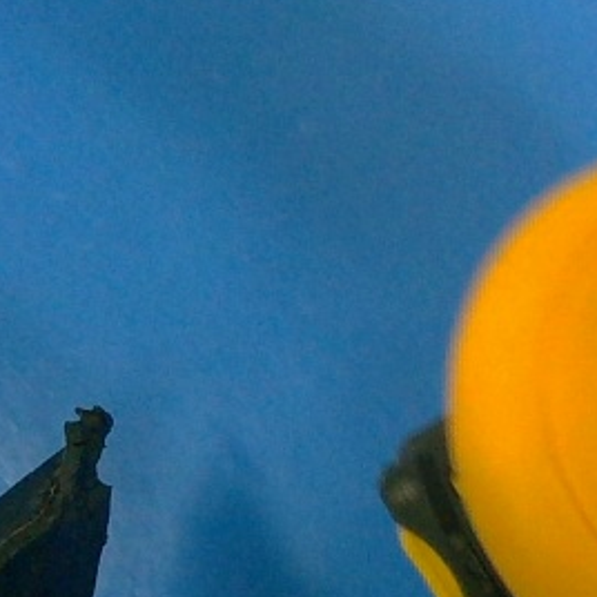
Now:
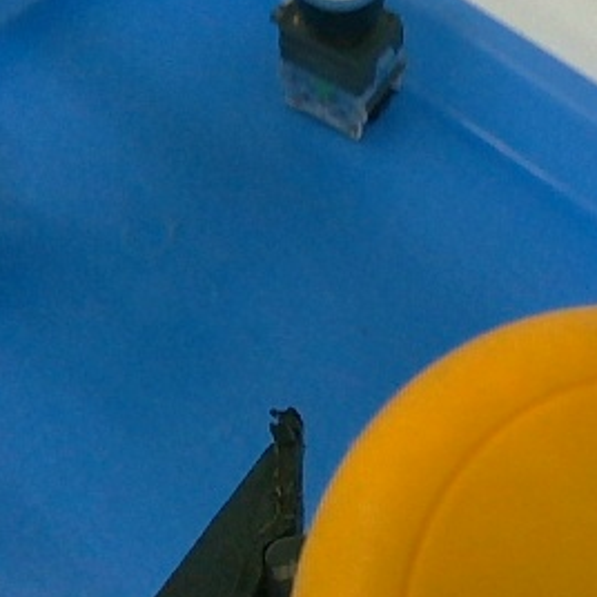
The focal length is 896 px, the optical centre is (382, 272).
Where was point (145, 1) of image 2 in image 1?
out of view
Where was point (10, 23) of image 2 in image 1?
out of view
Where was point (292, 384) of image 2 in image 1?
[449, 42]
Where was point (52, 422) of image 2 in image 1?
[5, 94]
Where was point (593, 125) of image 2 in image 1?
out of view
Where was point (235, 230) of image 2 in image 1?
out of view
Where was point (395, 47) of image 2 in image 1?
out of view
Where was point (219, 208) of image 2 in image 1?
out of view
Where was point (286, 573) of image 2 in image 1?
on the gripper
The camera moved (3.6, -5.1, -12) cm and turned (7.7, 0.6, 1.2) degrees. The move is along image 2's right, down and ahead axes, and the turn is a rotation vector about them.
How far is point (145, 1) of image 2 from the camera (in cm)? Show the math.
Same point in image 1: out of view, so can't triangulate
Estimated depth ≈ 34.1 cm
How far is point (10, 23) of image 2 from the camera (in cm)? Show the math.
Same point in image 1: out of view, so can't triangulate
Estimated depth ≈ 33.5 cm
